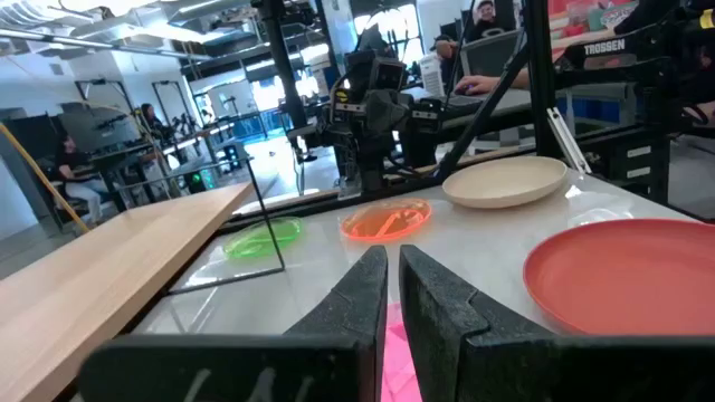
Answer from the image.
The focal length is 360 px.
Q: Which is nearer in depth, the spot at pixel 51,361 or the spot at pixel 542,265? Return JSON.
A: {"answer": "spot at pixel 51,361"}
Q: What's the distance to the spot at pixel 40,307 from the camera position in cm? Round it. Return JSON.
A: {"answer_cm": 26}
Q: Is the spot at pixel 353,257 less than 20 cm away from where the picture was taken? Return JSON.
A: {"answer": false}
